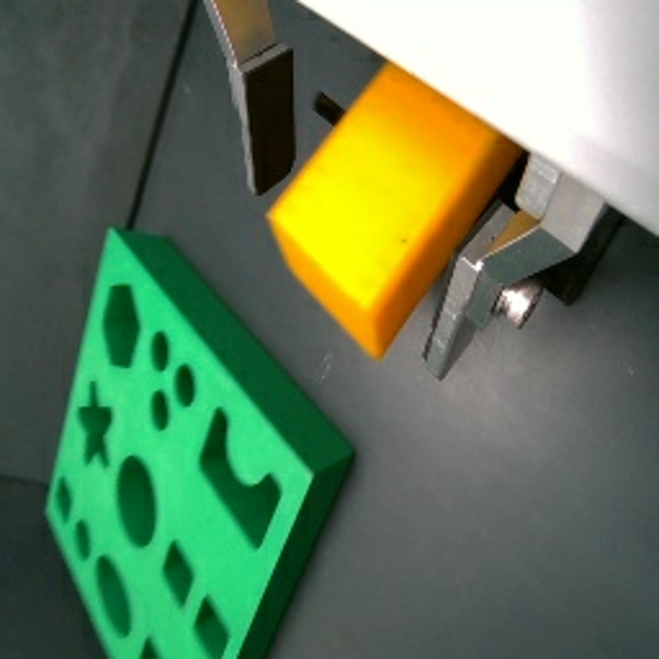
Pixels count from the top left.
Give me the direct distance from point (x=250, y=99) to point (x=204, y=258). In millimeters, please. 217 millimeters
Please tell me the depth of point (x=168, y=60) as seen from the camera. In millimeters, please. 338 millimeters
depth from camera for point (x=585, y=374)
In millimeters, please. 191 millimeters
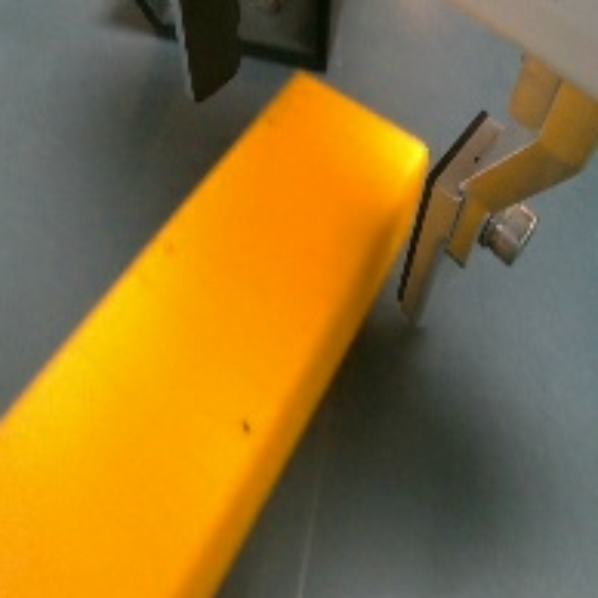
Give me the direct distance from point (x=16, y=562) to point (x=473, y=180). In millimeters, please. 106 millimeters
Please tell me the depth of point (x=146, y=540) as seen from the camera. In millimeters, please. 93 millimeters
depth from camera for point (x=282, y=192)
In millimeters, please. 133 millimeters
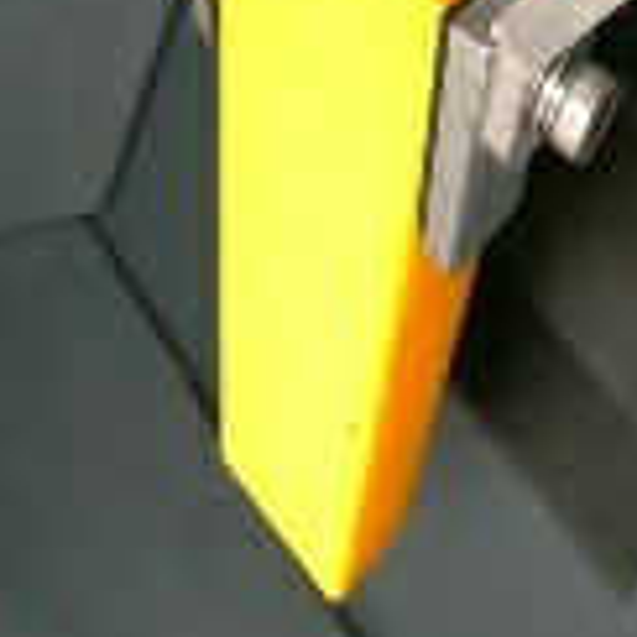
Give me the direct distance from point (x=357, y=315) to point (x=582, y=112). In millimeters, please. 70 millimeters
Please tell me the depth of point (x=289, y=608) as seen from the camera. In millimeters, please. 386 millimeters
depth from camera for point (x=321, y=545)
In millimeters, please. 234 millimeters
